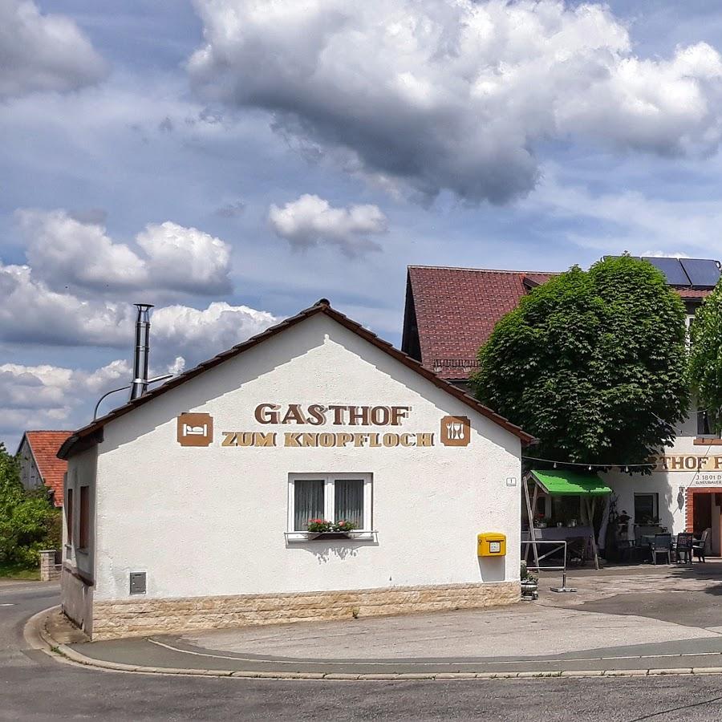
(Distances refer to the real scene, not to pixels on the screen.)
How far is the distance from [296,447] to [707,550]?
18.7 m

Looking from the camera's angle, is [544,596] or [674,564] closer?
[544,596]

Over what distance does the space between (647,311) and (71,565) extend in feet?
59.1

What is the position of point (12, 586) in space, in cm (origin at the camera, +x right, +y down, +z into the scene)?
(-1116, 721, 3312)

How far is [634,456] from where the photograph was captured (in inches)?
1185

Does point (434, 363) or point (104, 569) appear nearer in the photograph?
point (104, 569)

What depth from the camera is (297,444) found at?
1805cm

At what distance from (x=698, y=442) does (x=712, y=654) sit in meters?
20.3

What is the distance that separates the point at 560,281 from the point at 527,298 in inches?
43.4

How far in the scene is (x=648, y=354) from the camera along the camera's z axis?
2983 cm

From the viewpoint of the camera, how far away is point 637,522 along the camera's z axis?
3241cm

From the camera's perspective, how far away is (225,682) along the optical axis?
1289 centimetres

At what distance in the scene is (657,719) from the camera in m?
9.77

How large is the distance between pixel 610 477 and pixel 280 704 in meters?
22.4

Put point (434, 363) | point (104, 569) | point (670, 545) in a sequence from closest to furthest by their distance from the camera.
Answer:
point (104, 569) < point (670, 545) < point (434, 363)

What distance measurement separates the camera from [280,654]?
48.2 ft

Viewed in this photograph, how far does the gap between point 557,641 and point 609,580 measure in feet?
34.2

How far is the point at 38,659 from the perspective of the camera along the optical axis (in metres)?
15.6

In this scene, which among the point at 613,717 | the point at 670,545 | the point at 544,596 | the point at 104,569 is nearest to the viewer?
the point at 613,717

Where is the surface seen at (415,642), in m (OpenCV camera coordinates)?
(0.80, 4.17, 15.34)

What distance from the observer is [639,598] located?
67.1 ft

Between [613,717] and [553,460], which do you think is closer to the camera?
[613,717]

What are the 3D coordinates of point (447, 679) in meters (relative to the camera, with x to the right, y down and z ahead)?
(1.05, 3.86, 12.55)
